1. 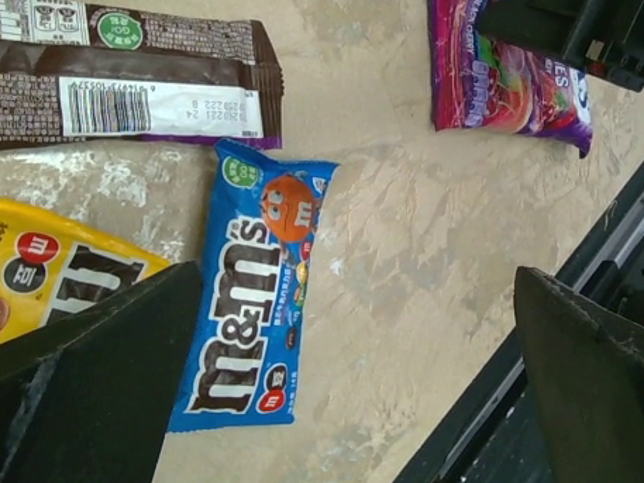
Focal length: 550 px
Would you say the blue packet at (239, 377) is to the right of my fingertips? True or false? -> false
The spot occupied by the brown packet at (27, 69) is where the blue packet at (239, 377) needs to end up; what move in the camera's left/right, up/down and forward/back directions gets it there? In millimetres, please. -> left by 67, up by 122, back by 36
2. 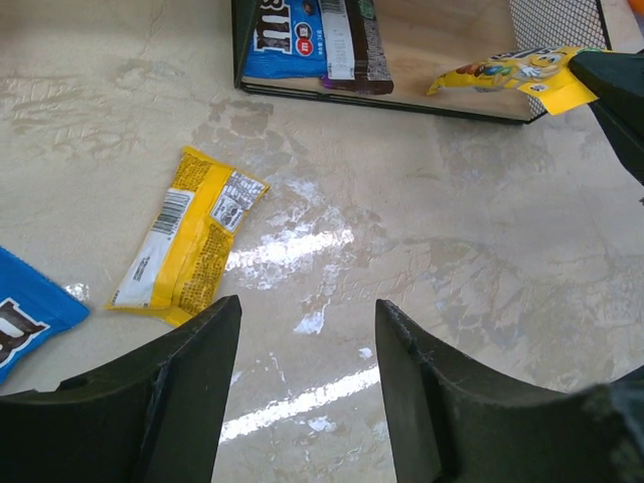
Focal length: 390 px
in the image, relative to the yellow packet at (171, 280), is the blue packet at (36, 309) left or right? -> left
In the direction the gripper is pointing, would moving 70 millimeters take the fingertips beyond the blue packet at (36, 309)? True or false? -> true
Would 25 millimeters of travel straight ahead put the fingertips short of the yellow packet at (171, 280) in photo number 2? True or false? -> true
